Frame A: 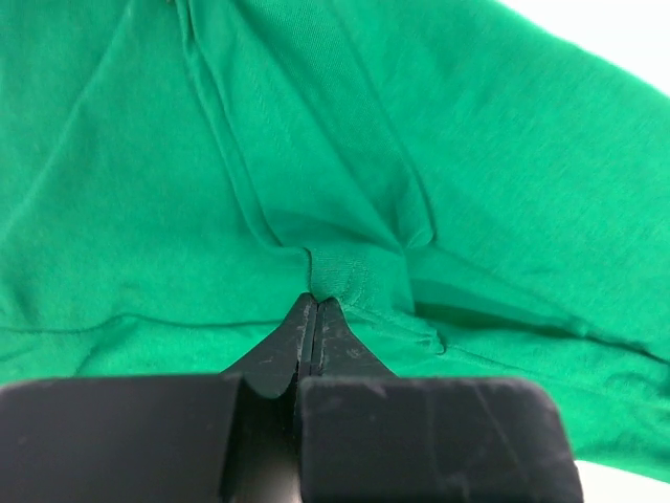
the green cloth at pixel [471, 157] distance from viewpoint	0.171 m
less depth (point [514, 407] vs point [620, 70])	Point [514, 407]
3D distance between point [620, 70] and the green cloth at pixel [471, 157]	0.065 m
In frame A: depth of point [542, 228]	0.188 m
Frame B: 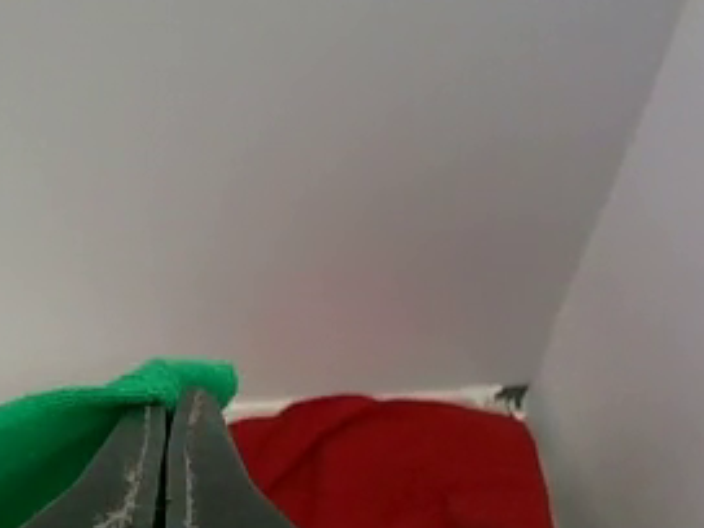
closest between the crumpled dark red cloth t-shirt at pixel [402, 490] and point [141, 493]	Point [141, 493]
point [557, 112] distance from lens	0.738 m
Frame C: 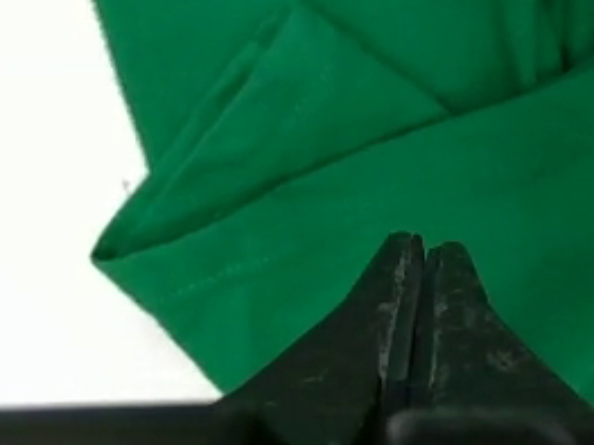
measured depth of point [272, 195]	0.221 m
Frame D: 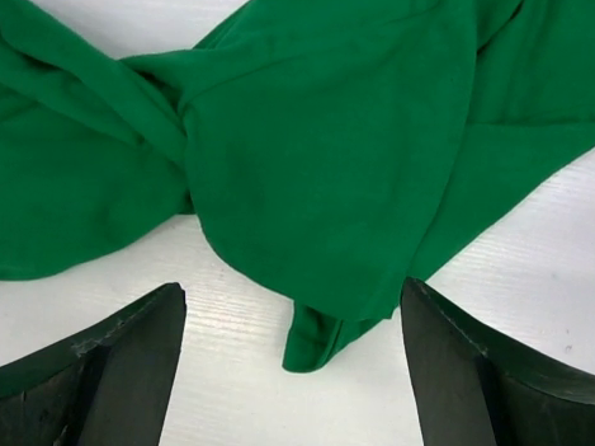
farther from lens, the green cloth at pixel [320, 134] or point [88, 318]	Point [88, 318]
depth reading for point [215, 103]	0.257 m
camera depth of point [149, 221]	0.297 m
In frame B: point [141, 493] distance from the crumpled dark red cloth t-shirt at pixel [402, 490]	0.605 m
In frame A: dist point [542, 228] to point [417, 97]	0.085 m
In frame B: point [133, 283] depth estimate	0.767 m
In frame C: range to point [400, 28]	0.210 m
